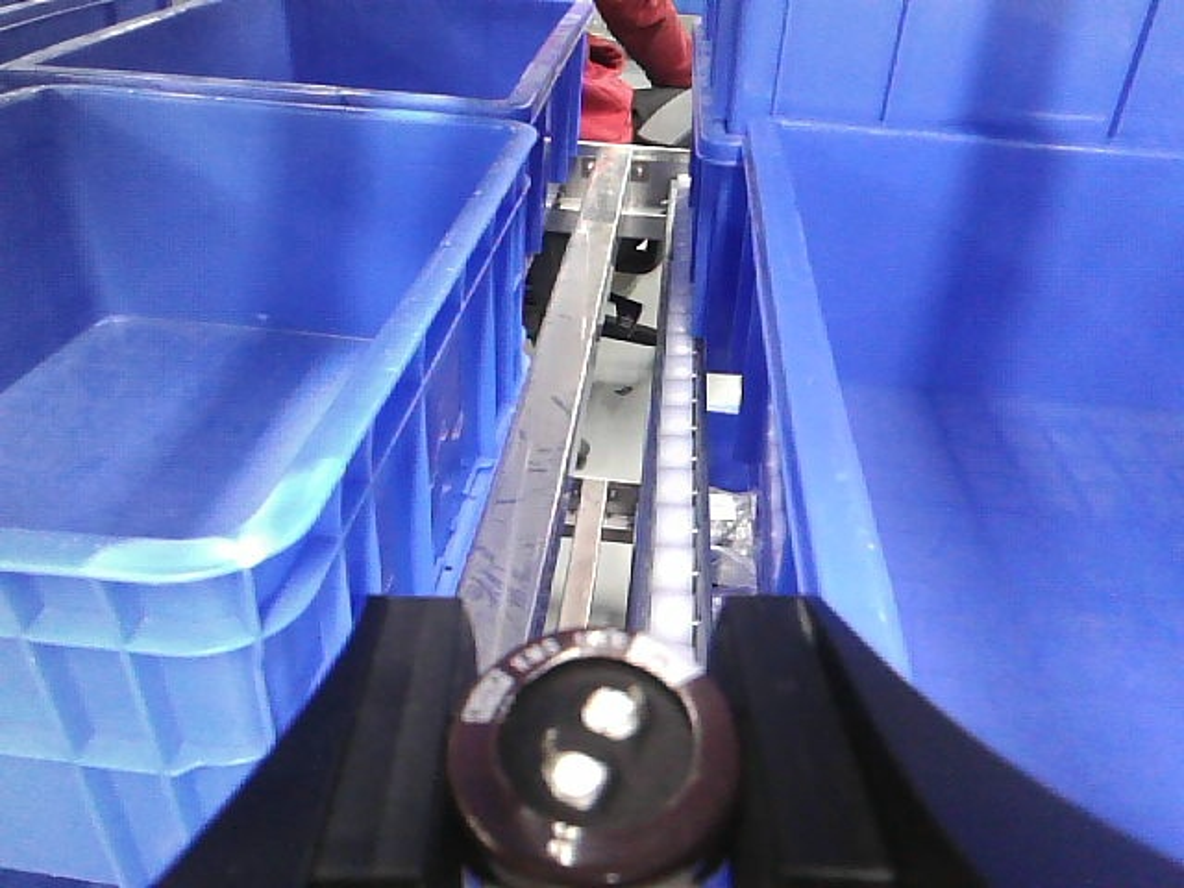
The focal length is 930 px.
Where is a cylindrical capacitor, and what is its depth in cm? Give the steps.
Pixel: (594, 759)
Edges: (448, 758), (737, 758)
Apparent span = 737 - 448 = 289 px
Physical span ≈ 2.6 cm
Depth = focal length × physical span / apparent span = 930 × 2.6 / 289 = 8.4 cm
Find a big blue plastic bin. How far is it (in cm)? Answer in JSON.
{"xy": [261, 296], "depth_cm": 63.4}
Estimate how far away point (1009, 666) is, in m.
0.419
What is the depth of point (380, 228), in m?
0.601
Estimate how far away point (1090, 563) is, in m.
0.474
